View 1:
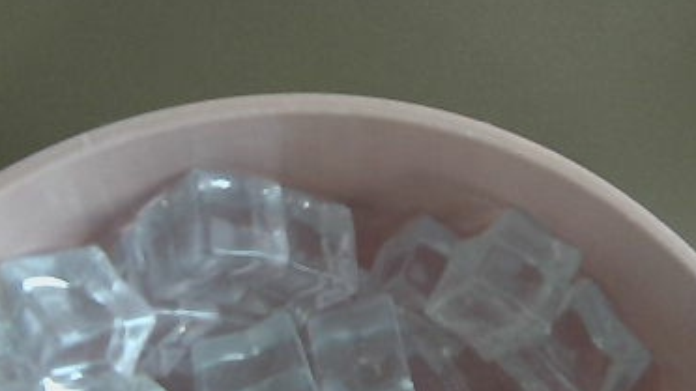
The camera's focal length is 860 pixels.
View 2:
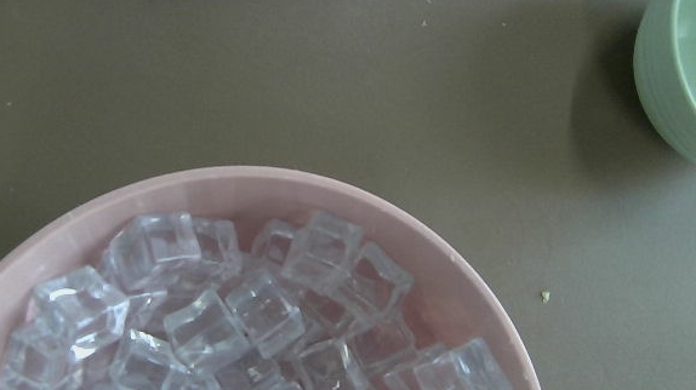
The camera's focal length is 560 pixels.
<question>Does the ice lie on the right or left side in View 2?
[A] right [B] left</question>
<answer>[B]</answer>
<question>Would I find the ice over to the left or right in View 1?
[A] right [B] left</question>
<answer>[A]</answer>
